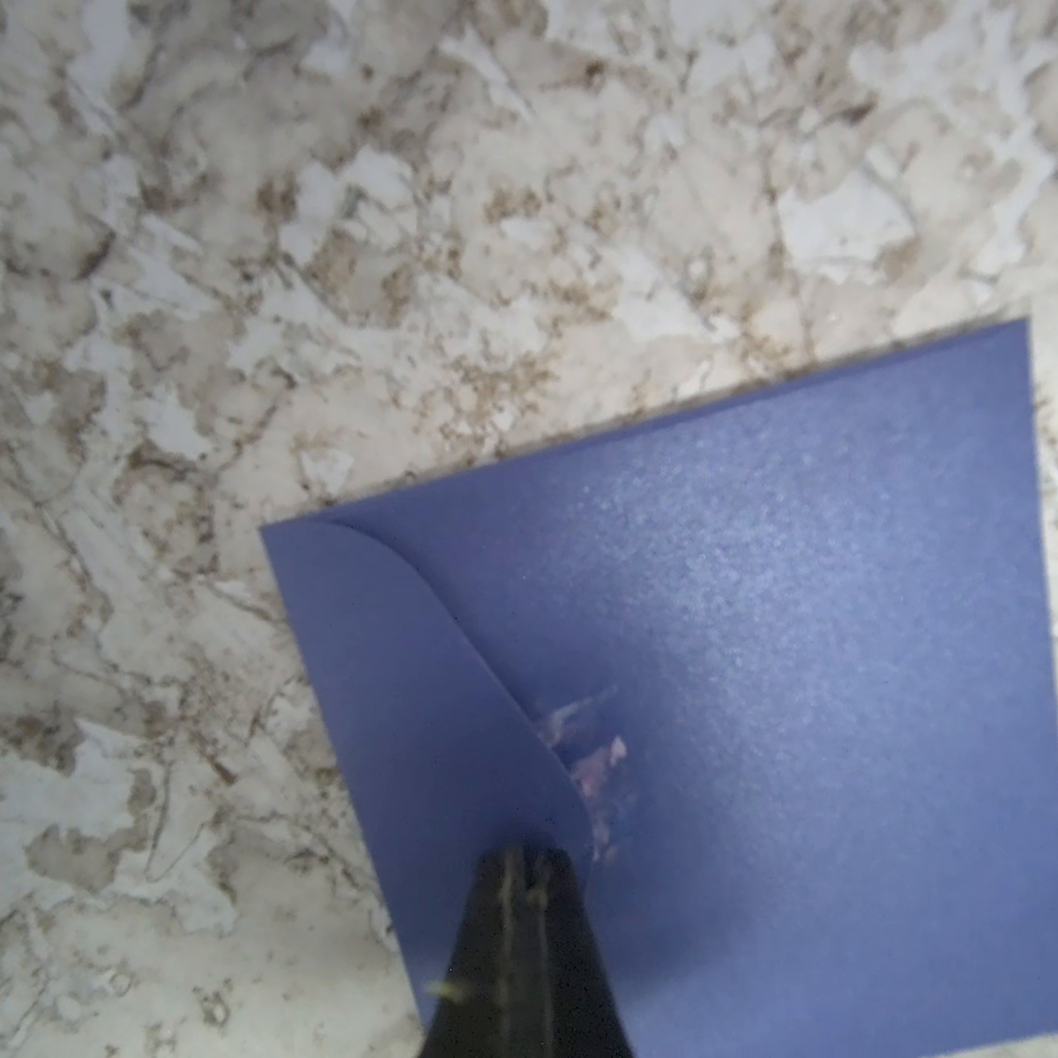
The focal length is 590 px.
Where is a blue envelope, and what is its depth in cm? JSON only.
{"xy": [756, 686], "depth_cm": 8.3}
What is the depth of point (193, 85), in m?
0.074
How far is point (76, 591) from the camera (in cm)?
8.6
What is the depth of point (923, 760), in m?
0.085
